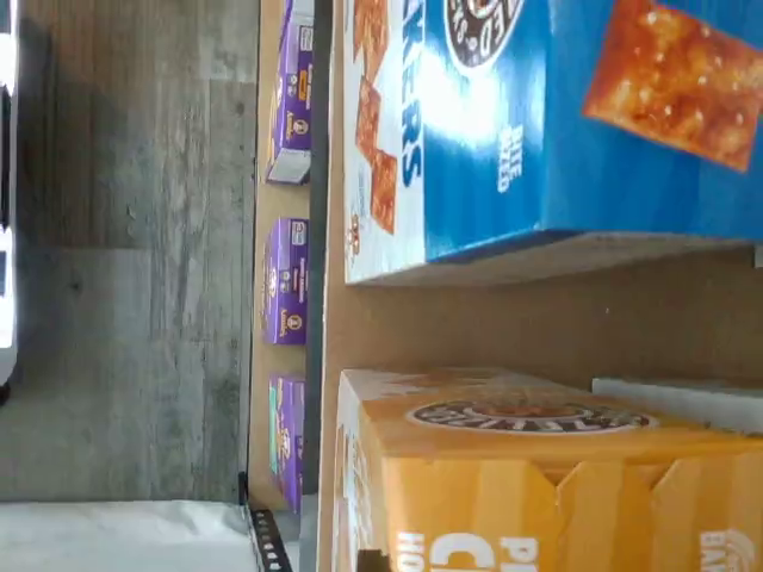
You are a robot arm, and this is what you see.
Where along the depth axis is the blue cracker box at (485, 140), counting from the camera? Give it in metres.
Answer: approx. 0.166 m
